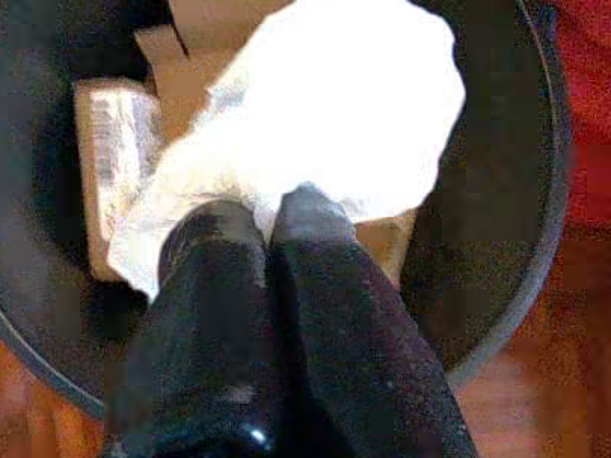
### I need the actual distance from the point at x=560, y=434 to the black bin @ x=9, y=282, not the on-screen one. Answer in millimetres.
616 millimetres

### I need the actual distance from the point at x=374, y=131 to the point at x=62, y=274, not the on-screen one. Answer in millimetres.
269 millimetres

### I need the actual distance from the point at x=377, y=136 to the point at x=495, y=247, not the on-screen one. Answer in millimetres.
231 millimetres

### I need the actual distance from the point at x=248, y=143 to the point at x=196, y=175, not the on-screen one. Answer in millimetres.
9 millimetres

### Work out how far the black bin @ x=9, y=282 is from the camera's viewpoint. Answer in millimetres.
282 millimetres

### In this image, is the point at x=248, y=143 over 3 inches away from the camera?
yes

